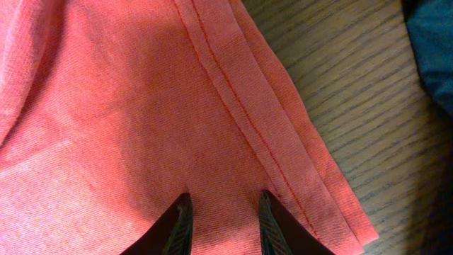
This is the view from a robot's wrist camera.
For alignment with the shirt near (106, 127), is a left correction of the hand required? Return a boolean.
true
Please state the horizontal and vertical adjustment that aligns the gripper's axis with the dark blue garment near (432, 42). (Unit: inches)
3.0 in to the right / 2.5 in up
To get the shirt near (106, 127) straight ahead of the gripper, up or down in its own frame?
up
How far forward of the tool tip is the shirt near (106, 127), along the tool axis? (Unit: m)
0.013 m
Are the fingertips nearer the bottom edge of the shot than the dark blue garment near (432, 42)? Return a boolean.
true
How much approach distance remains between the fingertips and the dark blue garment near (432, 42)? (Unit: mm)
17 mm
